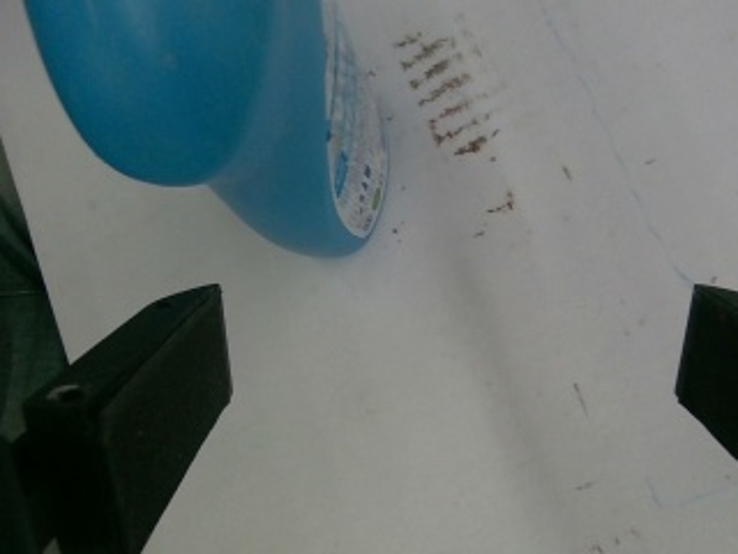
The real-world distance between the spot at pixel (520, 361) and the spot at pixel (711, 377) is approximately 0.151 metres.
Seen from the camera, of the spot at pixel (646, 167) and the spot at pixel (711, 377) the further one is the spot at pixel (646, 167).
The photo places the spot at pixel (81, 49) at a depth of 0.097 metres.
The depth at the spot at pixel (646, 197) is 0.229 metres.
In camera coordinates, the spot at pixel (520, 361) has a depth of 0.234 metres.
